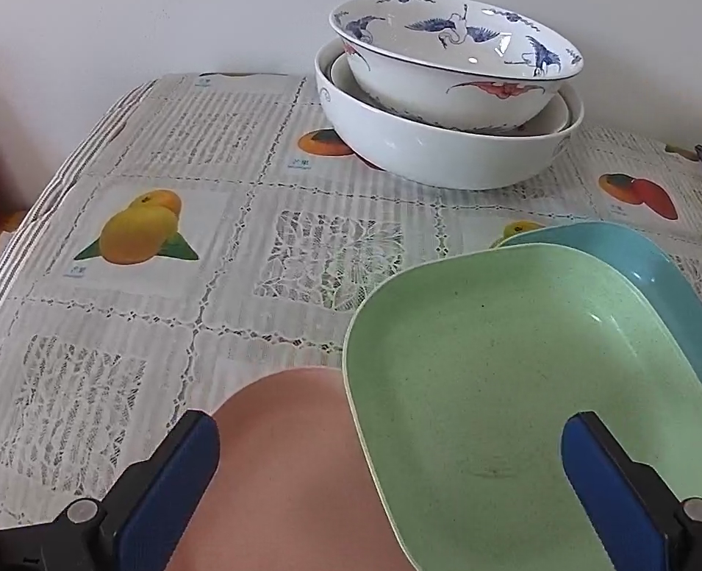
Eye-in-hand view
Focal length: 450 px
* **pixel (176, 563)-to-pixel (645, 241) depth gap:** 10 cm.
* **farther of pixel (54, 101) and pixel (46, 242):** Pixel (54, 101).
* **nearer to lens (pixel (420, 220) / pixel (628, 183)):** Pixel (420, 220).
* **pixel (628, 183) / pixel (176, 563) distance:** 42 cm.
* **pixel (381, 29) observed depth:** 33 cm.
